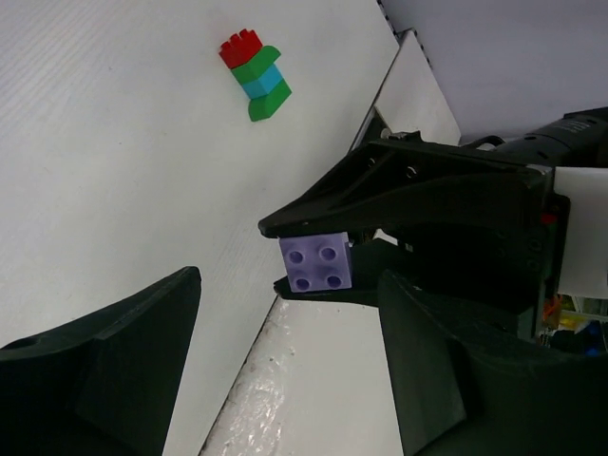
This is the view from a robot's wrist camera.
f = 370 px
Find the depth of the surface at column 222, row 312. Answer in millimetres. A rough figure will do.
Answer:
411 mm
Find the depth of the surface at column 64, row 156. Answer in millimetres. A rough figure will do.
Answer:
295 mm
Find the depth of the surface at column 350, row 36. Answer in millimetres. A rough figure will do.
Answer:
532 mm
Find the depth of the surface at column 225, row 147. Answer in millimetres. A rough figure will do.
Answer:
400 mm
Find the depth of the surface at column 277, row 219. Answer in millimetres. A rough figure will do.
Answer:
183 mm
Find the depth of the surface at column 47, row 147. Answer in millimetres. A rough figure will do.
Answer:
287 mm
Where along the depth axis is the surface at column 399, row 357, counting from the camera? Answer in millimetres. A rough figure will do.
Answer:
117 mm
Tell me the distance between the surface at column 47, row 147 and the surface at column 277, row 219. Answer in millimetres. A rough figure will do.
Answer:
222 mm
